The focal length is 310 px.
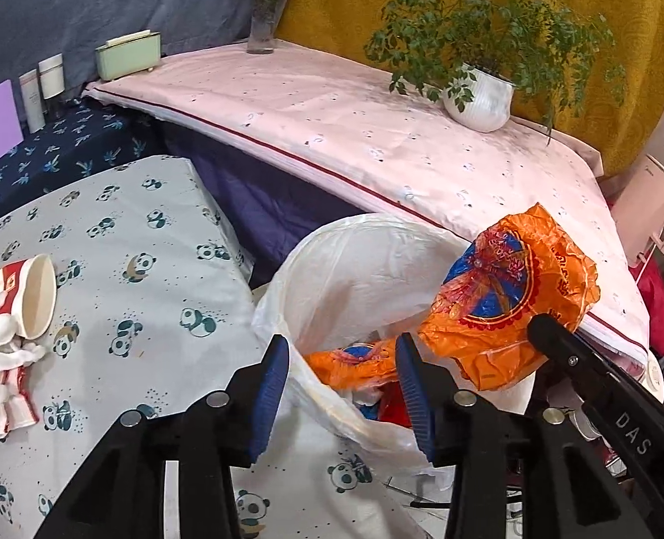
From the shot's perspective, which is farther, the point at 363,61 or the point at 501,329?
the point at 363,61

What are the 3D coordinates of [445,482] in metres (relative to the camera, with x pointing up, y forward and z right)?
(-0.202, 0.223, 0.105)

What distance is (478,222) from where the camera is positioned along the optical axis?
315 mm

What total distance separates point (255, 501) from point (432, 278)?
304mm

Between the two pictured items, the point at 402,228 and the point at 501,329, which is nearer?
the point at 501,329

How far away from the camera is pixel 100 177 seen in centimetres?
33.1

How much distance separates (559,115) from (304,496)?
959mm

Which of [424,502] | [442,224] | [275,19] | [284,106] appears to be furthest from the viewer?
[275,19]

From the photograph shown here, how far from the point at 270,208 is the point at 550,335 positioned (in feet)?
2.05

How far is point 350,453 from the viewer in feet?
0.60

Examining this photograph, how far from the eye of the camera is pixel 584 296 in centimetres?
12.7

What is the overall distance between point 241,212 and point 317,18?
759 millimetres

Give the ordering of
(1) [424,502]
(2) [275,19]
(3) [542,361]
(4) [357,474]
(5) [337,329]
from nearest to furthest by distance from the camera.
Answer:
(3) [542,361] → (4) [357,474] → (5) [337,329] → (1) [424,502] → (2) [275,19]

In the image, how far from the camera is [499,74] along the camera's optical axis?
0.52m

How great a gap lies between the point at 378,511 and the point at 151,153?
0.84 meters

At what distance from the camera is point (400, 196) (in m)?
0.33

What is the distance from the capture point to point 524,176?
0.45 metres

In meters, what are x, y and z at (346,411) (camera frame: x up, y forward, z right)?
(-0.093, 0.185, 0.009)

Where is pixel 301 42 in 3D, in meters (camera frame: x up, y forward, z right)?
(0.845, 0.913, -0.120)

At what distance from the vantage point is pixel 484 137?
1.813 feet

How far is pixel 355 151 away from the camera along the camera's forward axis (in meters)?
0.37

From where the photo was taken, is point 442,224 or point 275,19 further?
point 275,19

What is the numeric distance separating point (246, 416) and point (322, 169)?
327mm
